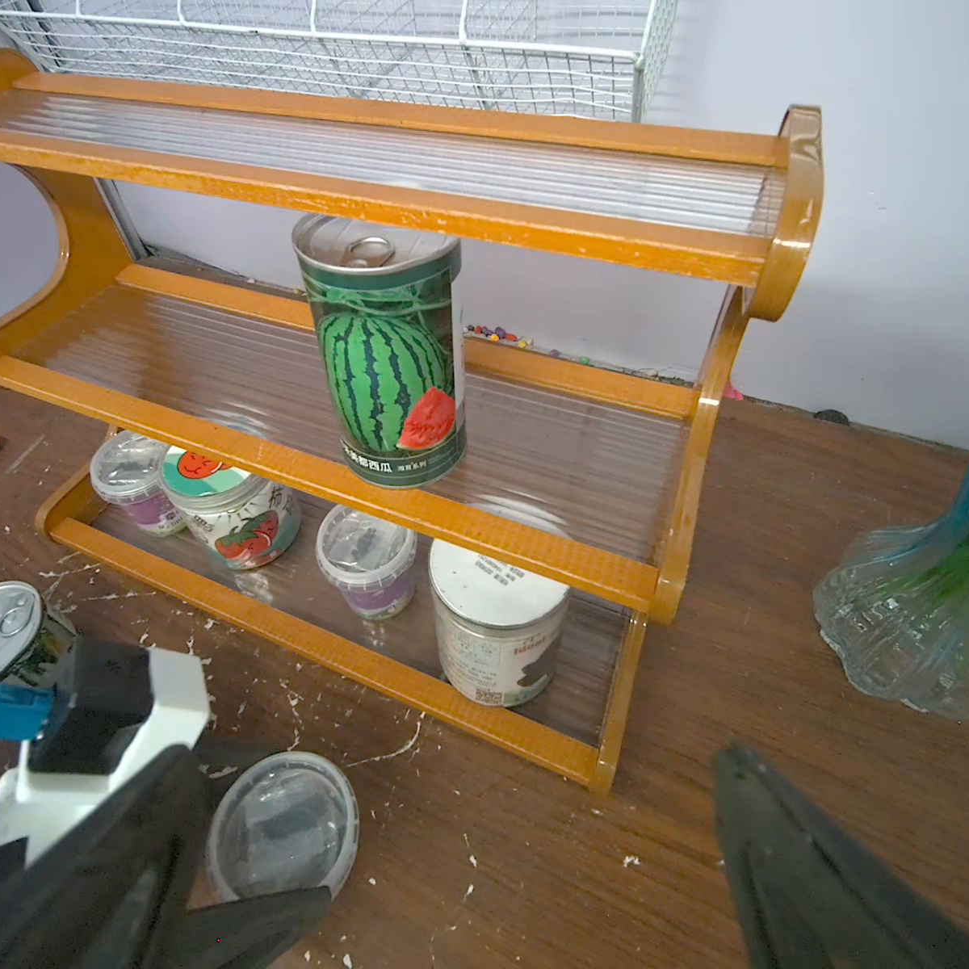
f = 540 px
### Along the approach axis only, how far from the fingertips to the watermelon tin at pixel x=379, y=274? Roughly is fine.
16 centimeters

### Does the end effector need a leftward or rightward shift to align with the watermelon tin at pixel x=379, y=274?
Left

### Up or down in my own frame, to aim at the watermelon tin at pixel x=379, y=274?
Up

